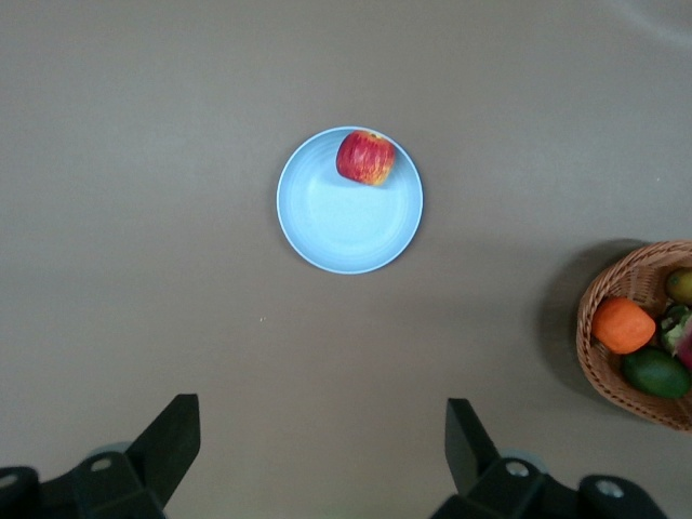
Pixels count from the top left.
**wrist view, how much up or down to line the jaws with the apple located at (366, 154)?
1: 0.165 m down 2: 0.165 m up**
2

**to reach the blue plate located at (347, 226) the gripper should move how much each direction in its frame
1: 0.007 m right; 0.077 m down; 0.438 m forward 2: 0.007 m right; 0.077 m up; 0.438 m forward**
2

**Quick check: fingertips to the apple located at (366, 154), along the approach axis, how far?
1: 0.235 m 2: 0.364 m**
2

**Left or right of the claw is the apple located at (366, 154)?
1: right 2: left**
1

